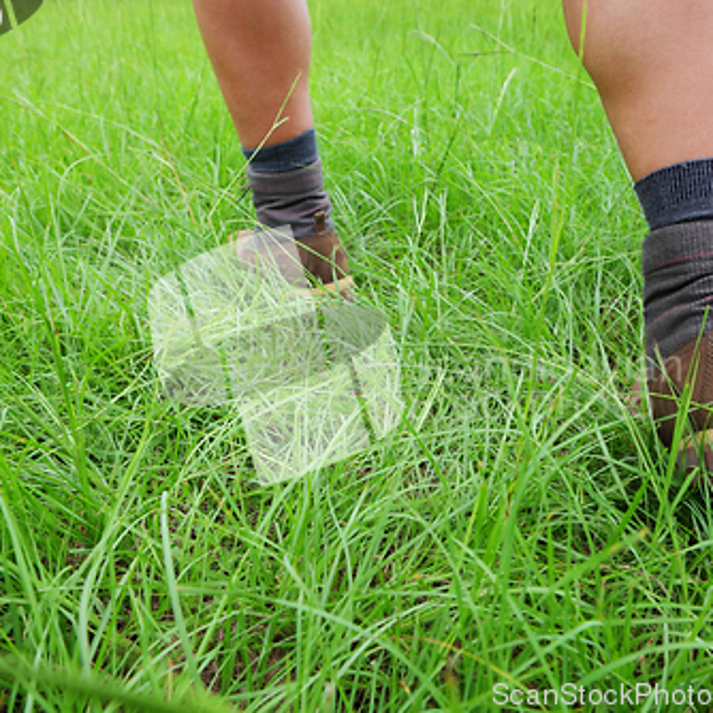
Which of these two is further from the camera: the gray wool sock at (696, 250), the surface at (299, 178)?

The surface at (299, 178).

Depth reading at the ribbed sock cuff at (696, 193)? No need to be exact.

46 cm.

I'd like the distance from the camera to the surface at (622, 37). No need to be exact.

46 cm.

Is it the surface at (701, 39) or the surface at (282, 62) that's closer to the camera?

The surface at (701, 39).

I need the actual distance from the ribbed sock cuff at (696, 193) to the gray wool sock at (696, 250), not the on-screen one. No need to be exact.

4 cm.

